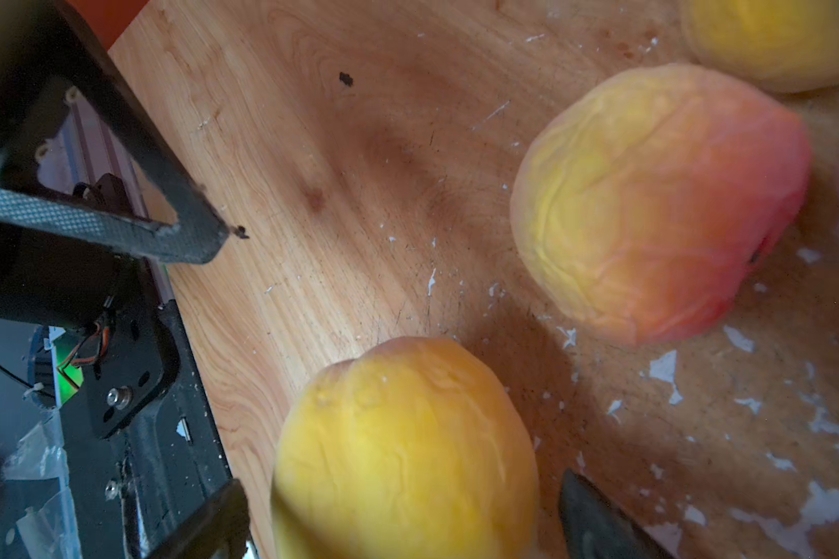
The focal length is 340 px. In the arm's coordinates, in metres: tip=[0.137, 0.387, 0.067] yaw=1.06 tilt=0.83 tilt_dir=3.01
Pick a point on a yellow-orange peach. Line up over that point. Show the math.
Yellow-orange peach: at (402, 467)
Where the gripper would land: (407, 496)
Gap right in the image ~ 0.007 m
Gap up in the image ~ 0.010 m
Image right, in the arm's axes = (cos(yaw), sin(yaw)) = (cos(1.06), sin(1.06)) = (0.489, 0.872)
Image up, in the arm's axes = (-sin(yaw), cos(yaw)) = (-0.872, 0.489)
Move = gap right * image right + gap up * image up = 0.007 * (0.489, 0.872) + 0.010 * (-0.872, 0.489) = (-0.005, 0.011) m
Goal = tip + move = (0.137, 0.387) + (-0.005, 0.011) = (0.132, 0.398) m
Length of the move = sqrt((-0.005)**2 + 0.011**2) = 0.012 m
Lined up before moving (within 0.02 m)? 0.012 < 0.02, so yes
